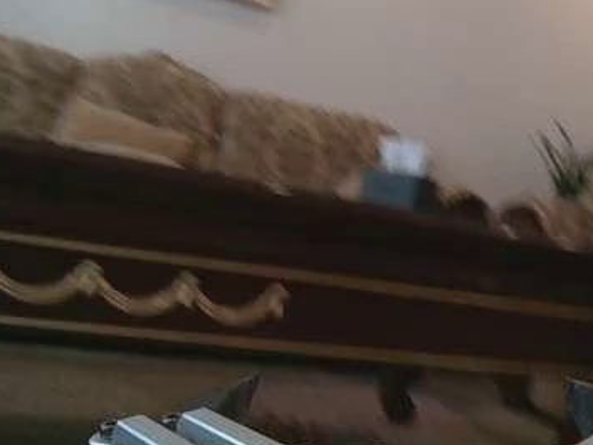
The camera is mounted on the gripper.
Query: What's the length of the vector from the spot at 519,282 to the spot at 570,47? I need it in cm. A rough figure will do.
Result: The distance from the spot at 519,282 to the spot at 570,47 is 282 centimeters.
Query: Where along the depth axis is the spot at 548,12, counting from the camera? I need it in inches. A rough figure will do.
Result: From the viewpoint of this photo, the spot at 548,12 is 128 inches away.
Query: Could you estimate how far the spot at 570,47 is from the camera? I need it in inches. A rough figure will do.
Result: The spot at 570,47 sits 129 inches from the camera.
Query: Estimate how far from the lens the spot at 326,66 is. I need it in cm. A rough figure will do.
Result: The spot at 326,66 is at a depth of 297 centimeters.
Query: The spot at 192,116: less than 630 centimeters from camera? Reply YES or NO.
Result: YES
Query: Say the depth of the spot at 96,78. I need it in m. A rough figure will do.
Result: The depth of the spot at 96,78 is 2.50 meters.
